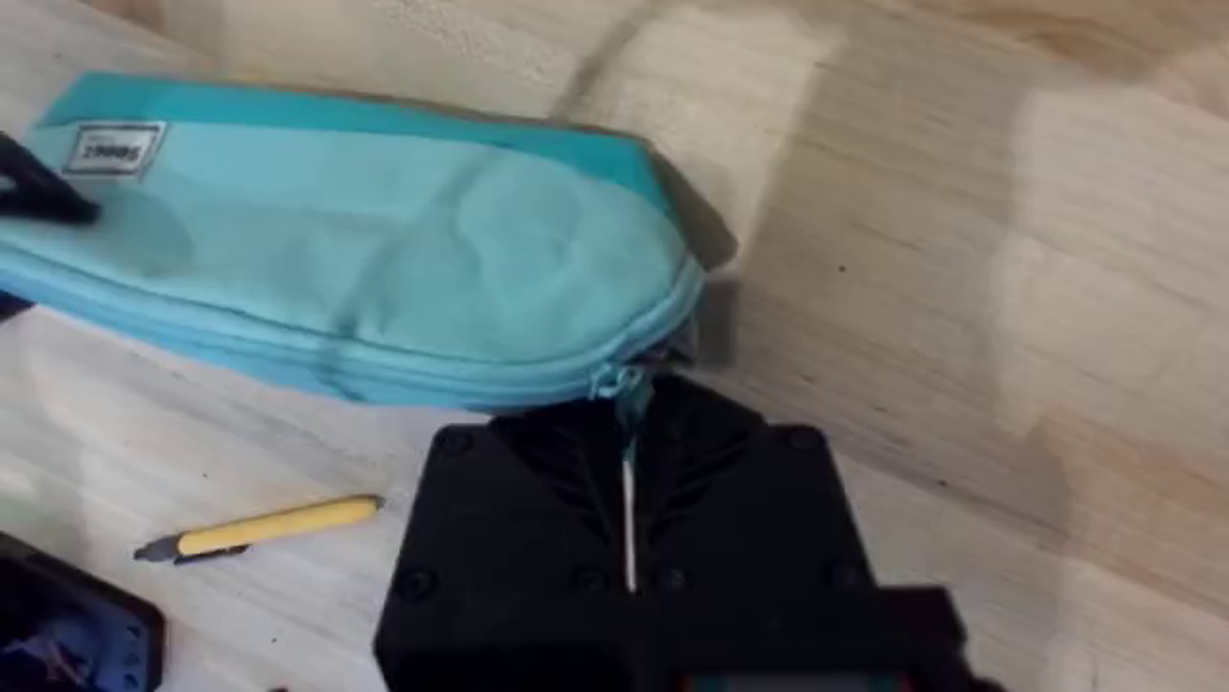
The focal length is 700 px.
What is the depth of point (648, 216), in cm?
19.9
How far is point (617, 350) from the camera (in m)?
0.185
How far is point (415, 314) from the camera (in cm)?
18.5
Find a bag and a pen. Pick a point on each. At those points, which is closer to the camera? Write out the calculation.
Bag: at (365, 229), depth: about 19.6 cm
Pen: at (260, 529), depth: about 31.9 cm
Comparison: 19.6 < 31.9
Closer to the camera: bag
